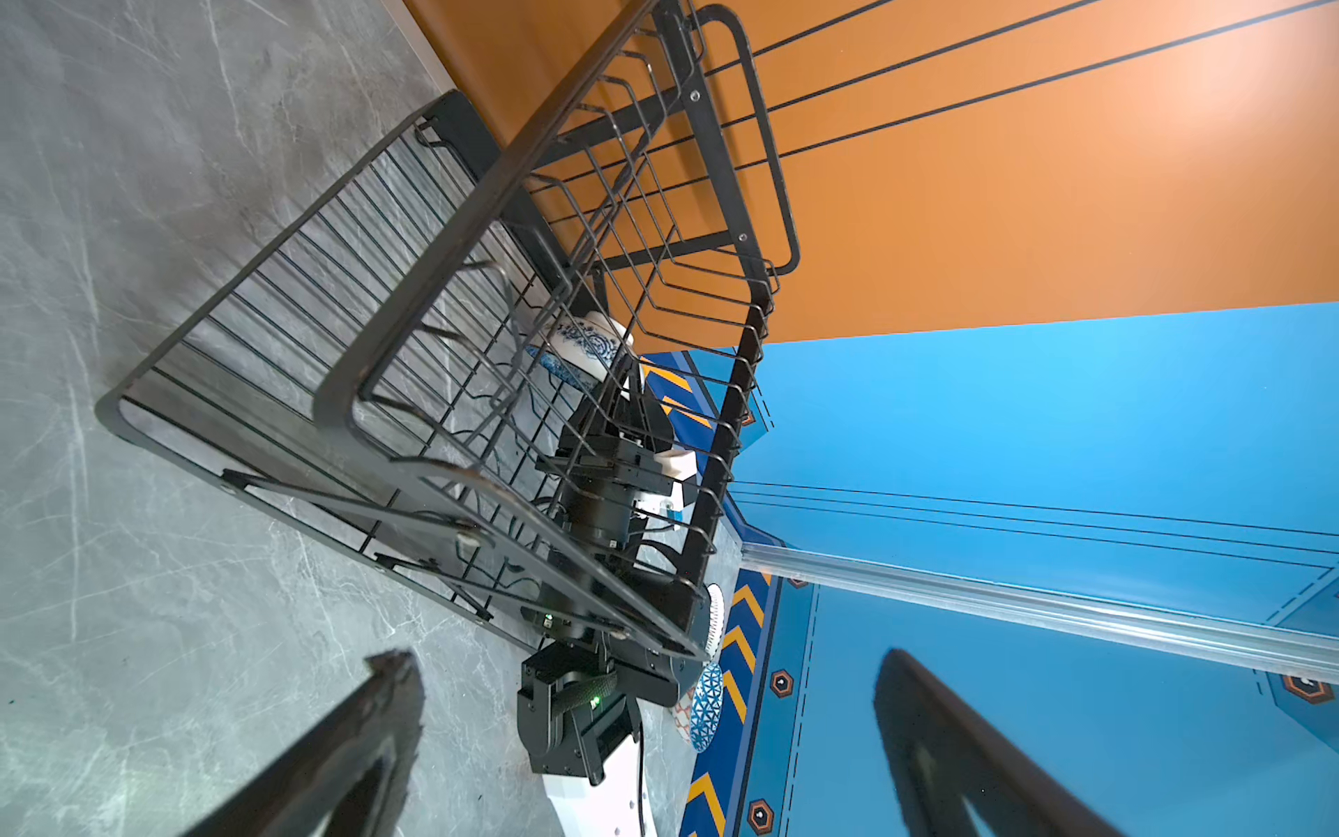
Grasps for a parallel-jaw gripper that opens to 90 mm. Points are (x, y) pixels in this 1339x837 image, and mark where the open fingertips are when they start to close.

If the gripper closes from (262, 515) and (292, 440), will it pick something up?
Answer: No

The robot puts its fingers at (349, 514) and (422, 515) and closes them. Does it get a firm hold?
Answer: Yes

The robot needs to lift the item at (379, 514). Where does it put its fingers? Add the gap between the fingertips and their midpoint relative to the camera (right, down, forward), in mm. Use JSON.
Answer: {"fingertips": [[363, 529], [378, 488]], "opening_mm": 26, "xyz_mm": [-185, 60, 308]}

